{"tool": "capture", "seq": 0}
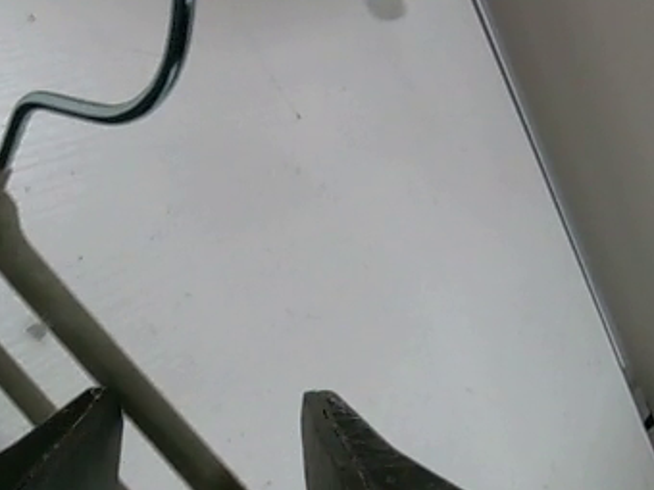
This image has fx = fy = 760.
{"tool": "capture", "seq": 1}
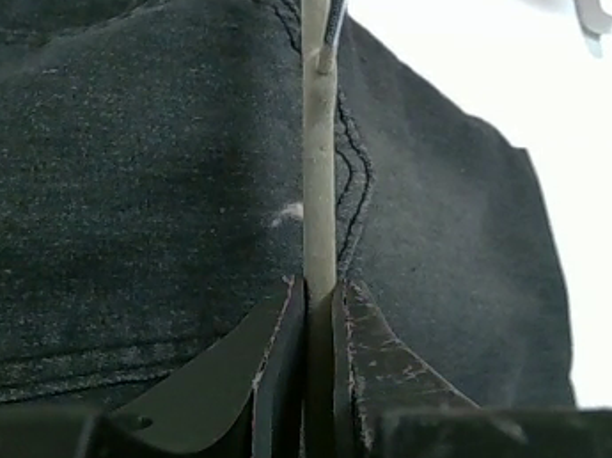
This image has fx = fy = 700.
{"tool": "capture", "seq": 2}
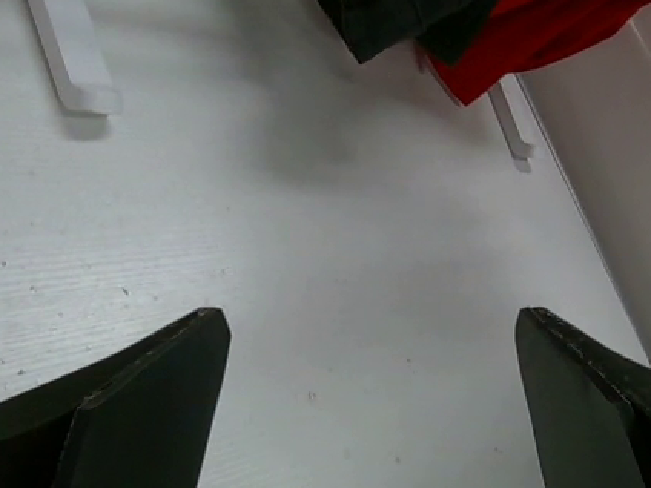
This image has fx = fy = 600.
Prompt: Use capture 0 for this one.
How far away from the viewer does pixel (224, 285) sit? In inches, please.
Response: About 11.5 inches.

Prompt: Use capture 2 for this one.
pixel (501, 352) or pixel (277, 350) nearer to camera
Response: Pixel (277, 350).

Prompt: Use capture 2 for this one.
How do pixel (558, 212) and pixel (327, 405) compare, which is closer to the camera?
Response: Pixel (327, 405).

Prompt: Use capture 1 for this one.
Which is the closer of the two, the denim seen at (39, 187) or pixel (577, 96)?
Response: The denim seen at (39, 187).

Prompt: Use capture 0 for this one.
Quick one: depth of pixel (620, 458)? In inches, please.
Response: About 18.2 inches.

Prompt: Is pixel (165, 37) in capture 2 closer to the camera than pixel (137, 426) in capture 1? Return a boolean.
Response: False

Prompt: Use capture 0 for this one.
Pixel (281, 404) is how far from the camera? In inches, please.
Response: About 11.7 inches.

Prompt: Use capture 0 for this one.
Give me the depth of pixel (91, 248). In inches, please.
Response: About 10.1 inches.

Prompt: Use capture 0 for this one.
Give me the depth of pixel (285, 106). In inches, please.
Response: About 13.4 inches.

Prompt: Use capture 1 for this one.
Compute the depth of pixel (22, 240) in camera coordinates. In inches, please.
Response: About 6.7 inches.

